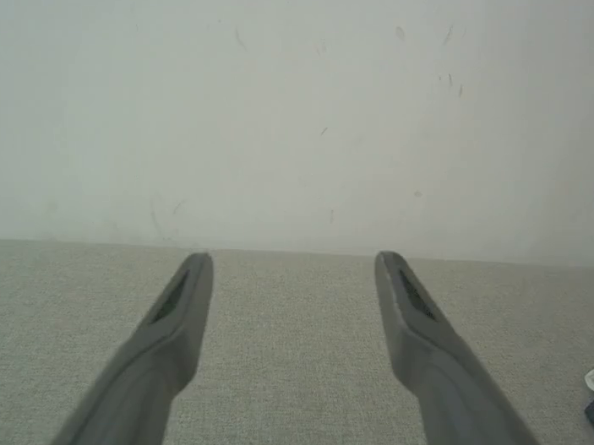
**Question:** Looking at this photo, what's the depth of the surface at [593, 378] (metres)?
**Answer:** Approximately 0.307 metres.

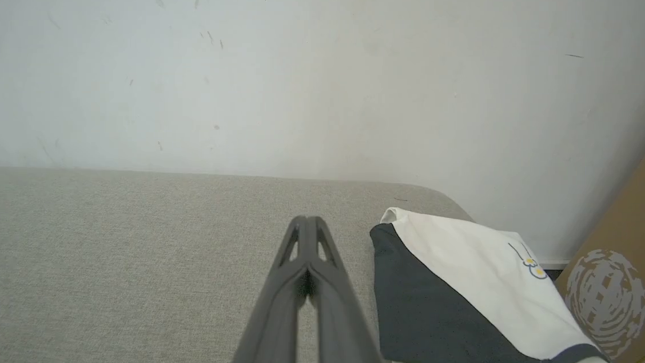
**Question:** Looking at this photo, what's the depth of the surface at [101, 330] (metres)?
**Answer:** Approximately 0.202 metres.

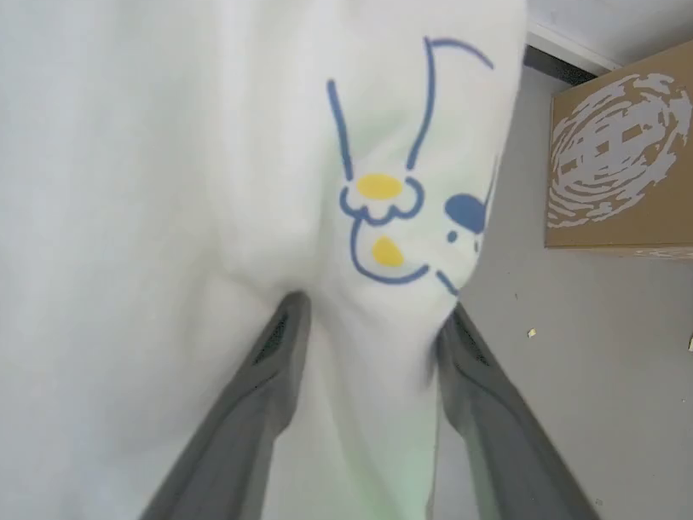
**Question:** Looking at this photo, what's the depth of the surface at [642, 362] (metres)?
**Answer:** Approximately 0.727 metres.

